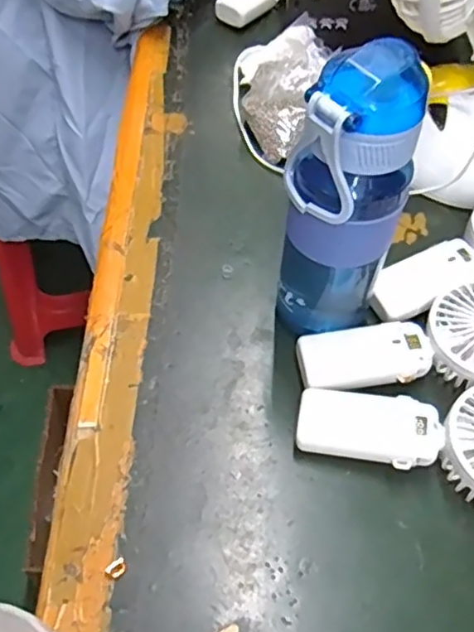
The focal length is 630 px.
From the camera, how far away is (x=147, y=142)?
2.085 feet

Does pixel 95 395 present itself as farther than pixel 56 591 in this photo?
Yes

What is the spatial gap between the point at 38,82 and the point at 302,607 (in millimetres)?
691

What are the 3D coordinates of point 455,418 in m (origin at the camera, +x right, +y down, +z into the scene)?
(0.146, 0.069, 0.421)

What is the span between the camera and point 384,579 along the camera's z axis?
0.393 m

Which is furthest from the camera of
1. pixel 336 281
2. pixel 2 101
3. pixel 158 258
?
pixel 2 101

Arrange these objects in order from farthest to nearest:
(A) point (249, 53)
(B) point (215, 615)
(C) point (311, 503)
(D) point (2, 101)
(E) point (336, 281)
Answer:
(D) point (2, 101)
(A) point (249, 53)
(E) point (336, 281)
(C) point (311, 503)
(B) point (215, 615)

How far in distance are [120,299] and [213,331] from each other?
0.082m

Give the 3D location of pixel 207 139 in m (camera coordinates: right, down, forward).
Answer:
(-0.030, -0.181, 0.643)

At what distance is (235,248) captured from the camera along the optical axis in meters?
0.553

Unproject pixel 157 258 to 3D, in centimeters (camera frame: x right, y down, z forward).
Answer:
(-6.9, -5.1, 54.5)

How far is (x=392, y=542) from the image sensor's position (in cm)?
40.8

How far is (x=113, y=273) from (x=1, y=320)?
2.976 ft

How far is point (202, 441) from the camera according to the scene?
0.448 m

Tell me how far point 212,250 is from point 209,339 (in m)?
0.091

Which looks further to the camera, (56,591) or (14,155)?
(14,155)

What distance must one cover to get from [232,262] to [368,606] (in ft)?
0.949

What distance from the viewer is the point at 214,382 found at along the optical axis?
47.7cm

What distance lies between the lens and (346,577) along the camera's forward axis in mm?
393

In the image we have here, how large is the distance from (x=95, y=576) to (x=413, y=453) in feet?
0.717

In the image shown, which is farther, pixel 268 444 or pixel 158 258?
pixel 158 258

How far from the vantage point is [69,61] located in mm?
767

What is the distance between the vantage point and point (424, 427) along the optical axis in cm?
41.7
